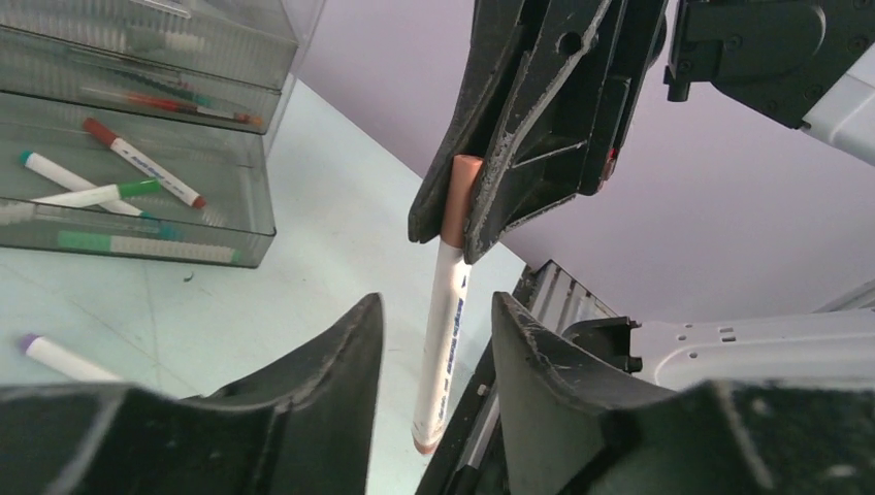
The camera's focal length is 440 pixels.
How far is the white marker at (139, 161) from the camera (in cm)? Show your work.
Real size: about 12.3 cm
Opposite edges: (84, 121), (202, 206)
Apparent size = sqrt((202 - 84)^2 + (206 - 121)^2) = 145 px
Distance = focal length * real size / apparent size = 440 * 12.3 / 145 = 37.3 cm
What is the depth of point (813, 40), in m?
0.191
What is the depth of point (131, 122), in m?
0.391
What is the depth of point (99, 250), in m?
0.331
